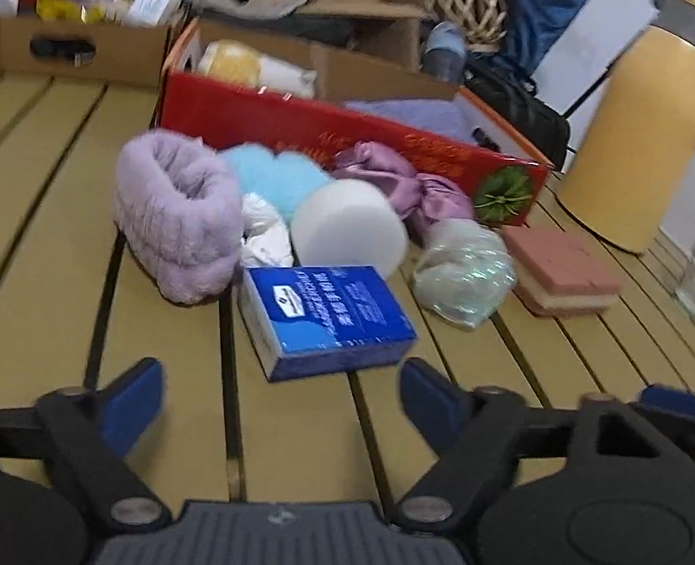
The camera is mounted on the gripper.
- lens-to-point at <596, 354> distance: 326 mm
- distance camera to the point at <197, 556>: 52 mm
- the point at <432, 167> depth: 381 mm
- the point at <78, 122> z-depth: 355 mm
